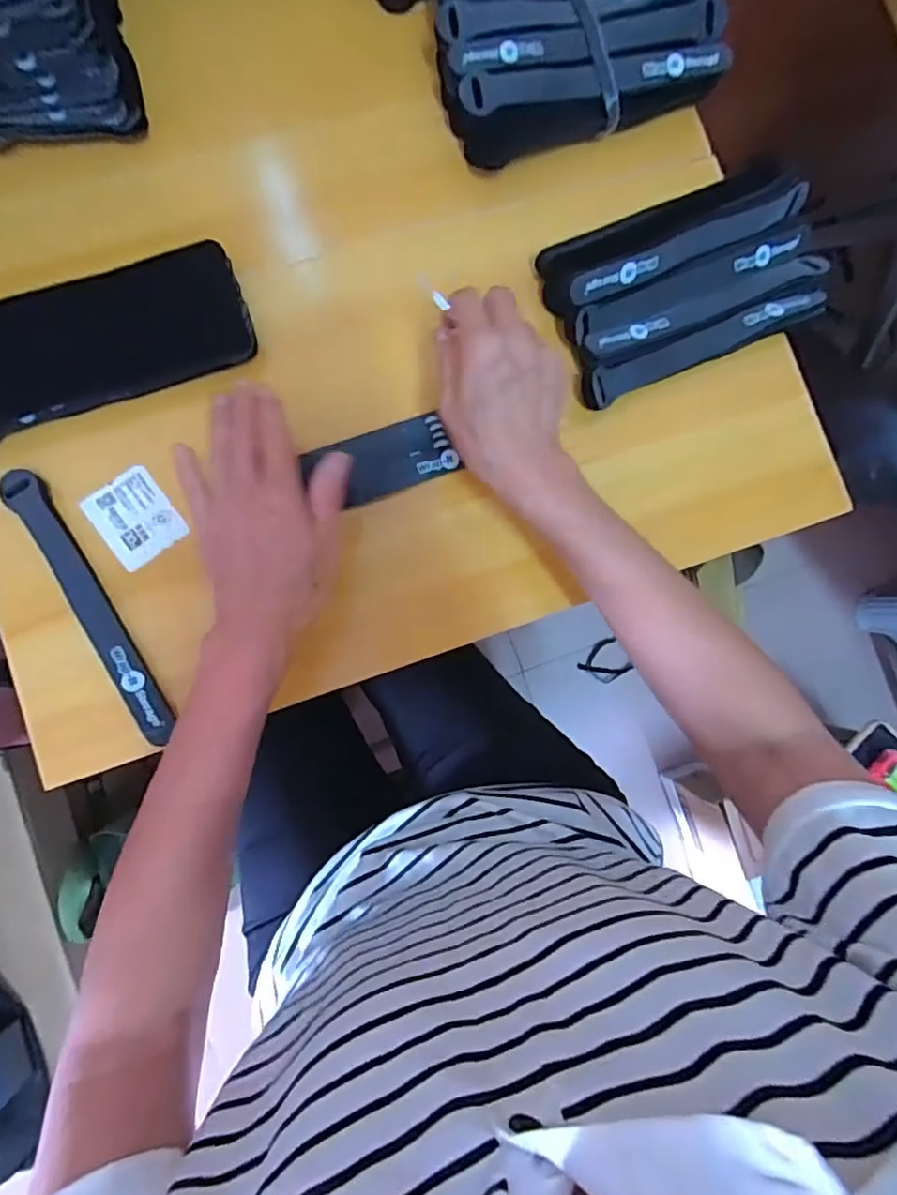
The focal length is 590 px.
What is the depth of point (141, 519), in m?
0.397
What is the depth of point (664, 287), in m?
0.398
